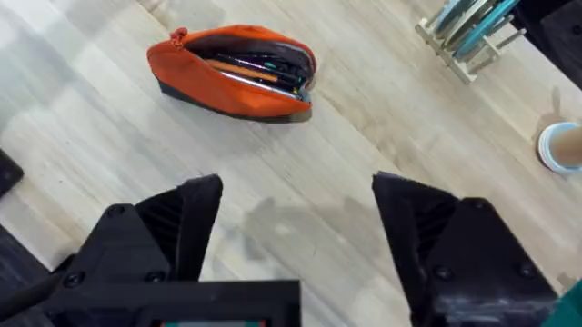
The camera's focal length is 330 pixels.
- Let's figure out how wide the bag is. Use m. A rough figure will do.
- 0.12 meters
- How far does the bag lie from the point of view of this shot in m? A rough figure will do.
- 0.42 meters
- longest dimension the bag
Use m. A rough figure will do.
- 0.23 meters
